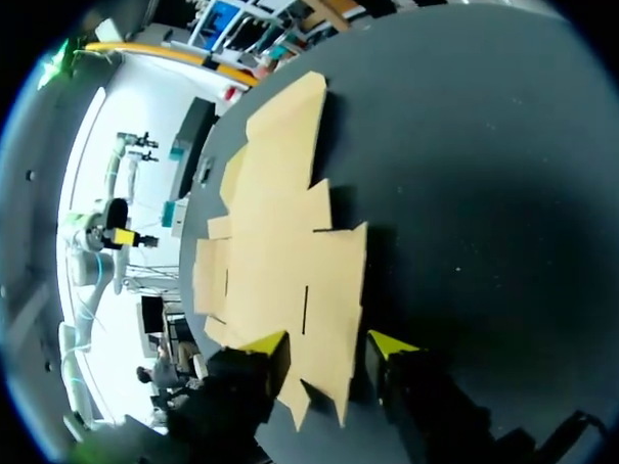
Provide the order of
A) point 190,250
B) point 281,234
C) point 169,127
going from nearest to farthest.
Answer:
point 281,234 < point 190,250 < point 169,127

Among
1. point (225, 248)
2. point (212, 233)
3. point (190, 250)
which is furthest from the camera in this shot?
point (190, 250)

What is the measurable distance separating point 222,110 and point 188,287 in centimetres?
341.0

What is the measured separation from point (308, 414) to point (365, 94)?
32.5 cm

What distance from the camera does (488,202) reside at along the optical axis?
0.09 m

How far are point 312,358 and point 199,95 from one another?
3731mm

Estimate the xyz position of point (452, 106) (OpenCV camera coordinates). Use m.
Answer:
(0.101, -0.096, 0.111)

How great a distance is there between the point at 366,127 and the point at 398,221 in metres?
0.09

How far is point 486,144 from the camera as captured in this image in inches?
3.66

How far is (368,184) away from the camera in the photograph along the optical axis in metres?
0.16

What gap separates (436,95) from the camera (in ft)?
0.40

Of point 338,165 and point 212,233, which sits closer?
point 338,165

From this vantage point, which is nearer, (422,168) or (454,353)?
(454,353)

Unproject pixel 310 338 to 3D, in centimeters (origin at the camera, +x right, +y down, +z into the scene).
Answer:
(0.0, 9.0, 16.5)

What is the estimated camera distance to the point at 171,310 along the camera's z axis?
79.63 inches

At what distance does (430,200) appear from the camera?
0.393ft

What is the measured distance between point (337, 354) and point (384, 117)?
19.6 cm

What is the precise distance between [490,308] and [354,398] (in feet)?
0.40

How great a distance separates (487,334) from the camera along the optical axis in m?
0.08

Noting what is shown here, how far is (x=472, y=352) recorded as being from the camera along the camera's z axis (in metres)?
0.08

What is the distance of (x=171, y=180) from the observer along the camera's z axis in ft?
8.31

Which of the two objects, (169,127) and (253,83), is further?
(169,127)

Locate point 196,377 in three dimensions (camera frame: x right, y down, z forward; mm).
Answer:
(-1489, 1794, 1981)
